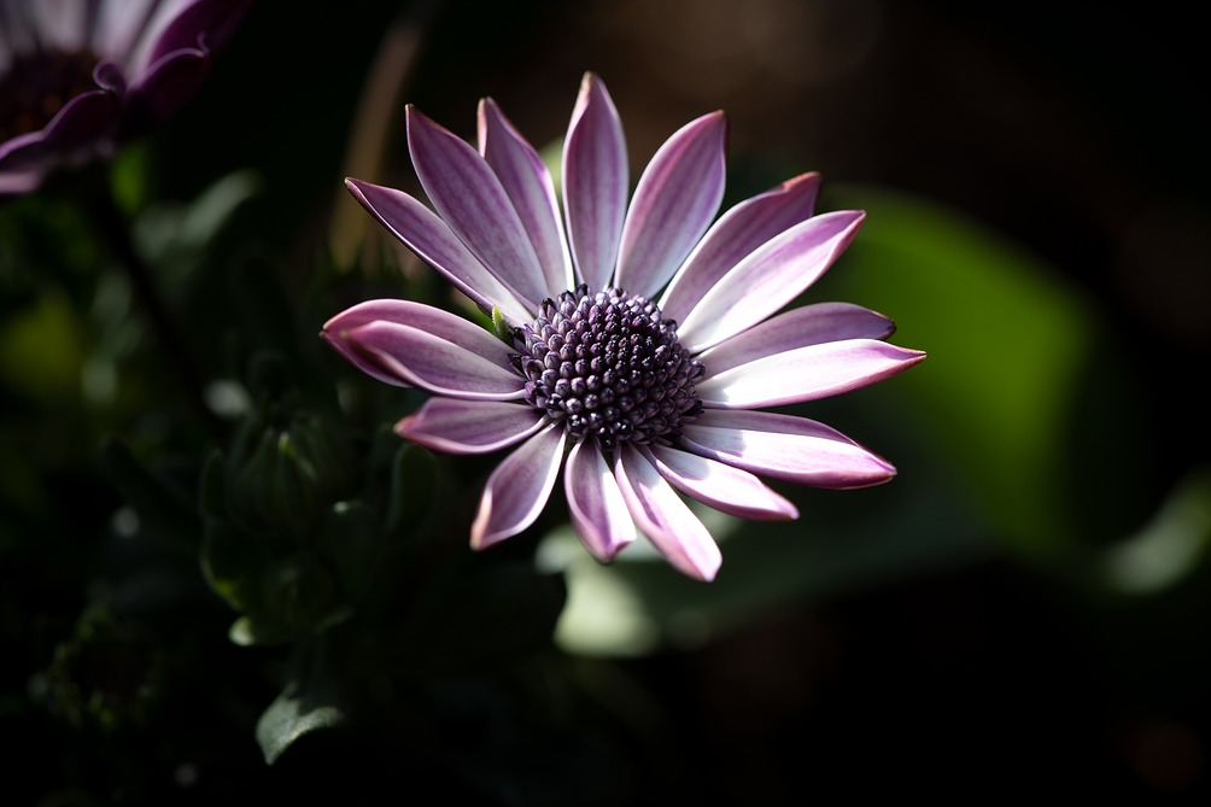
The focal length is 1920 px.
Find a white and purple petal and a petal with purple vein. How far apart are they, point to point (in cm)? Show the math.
White and purple petal: at (805, 374), depth ~ 16.0 cm
Petal with purple vein: at (595, 182), depth ~ 16.9 cm
Difference across the image ~ 2.5 cm
Depth difference = 16.9 - 16.0 = 0.9 cm
Straight-line distance = sqrt(difference across the image**2 + depth difference**2) = sqrt(2.5**2 + 0.9**2) = 2.7 cm
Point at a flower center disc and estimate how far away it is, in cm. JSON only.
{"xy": [608, 368], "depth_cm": 16.3}
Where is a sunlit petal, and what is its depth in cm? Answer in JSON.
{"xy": [787, 449], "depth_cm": 15.9}
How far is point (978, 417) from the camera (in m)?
0.246
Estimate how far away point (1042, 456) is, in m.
0.252
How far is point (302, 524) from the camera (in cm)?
17.0
